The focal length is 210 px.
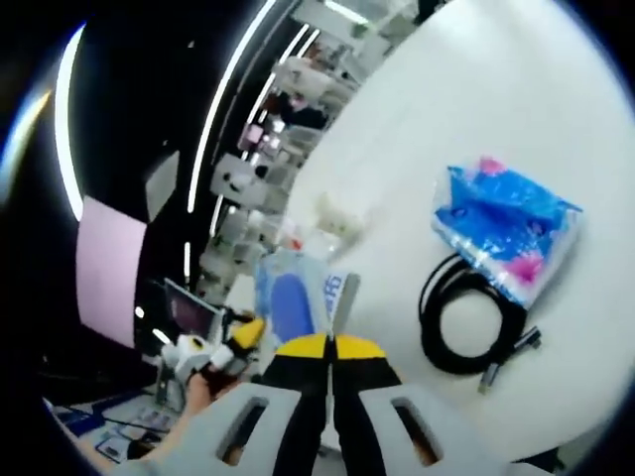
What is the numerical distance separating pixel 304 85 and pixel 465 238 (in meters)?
2.717

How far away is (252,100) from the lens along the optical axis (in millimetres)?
3954

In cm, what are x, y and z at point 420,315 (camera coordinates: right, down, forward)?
(9.4, 7.5, 19.0)

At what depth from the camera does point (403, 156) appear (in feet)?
1.100

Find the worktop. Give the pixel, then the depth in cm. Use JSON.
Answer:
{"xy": [476, 99], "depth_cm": 20.2}

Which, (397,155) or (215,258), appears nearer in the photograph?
(397,155)

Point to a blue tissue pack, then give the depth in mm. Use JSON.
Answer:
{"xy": [507, 228], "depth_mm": 121}

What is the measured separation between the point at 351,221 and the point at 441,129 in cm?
22.0

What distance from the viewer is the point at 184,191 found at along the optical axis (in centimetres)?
382.9

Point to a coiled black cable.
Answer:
(466, 332)

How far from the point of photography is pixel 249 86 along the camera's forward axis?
373.1cm

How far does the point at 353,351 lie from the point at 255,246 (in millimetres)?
3363

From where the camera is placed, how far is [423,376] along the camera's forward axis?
162 millimetres

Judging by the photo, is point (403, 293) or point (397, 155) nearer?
point (403, 293)

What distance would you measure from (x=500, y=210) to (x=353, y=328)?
9.51 inches

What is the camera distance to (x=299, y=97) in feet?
7.584

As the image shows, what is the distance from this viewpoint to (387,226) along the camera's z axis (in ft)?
1.013

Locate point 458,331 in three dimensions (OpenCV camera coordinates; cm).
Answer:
(12.0, 8.2, 15.3)

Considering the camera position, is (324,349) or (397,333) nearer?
(324,349)

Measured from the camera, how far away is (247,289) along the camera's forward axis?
2.035 metres
